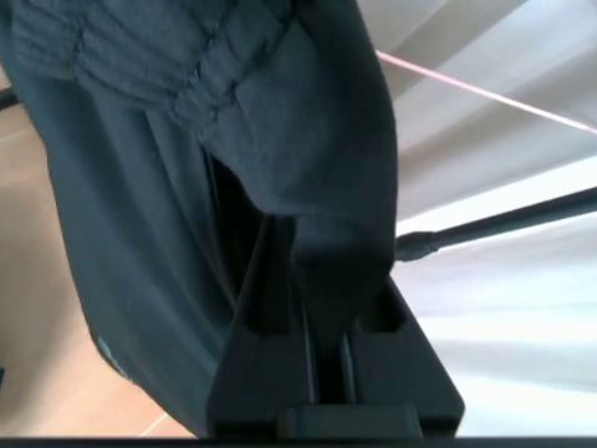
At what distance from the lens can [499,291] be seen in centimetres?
69.0

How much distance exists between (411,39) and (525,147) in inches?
9.00

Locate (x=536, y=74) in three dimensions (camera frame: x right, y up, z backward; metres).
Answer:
(0.279, 0.176, -0.477)

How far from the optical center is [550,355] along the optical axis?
0.693m

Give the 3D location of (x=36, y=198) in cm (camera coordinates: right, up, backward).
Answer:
(-69.5, 6.7, -100.9)

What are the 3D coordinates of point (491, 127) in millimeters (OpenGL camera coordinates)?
(266, 133, -560)

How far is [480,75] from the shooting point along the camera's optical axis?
520mm

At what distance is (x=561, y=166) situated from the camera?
49.0cm

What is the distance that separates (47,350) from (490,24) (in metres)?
1.117

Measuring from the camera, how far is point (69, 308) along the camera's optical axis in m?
0.991

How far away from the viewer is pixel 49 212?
1.015 metres

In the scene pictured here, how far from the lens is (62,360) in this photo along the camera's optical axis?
0.959m

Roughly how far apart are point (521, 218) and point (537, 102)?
0.721 ft

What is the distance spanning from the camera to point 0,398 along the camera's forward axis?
2.866ft

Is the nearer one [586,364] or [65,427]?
[586,364]

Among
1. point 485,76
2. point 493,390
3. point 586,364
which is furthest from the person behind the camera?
point 493,390

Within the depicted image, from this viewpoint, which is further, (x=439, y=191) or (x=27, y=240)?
(x=27, y=240)

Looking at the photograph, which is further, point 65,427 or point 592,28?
point 65,427

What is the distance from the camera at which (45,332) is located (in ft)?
3.121

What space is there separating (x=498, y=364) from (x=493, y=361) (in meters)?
0.010

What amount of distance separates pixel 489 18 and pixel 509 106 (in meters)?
0.117

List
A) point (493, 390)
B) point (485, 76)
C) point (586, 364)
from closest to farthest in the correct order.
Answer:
point (485, 76)
point (586, 364)
point (493, 390)

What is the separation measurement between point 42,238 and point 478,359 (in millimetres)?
1079
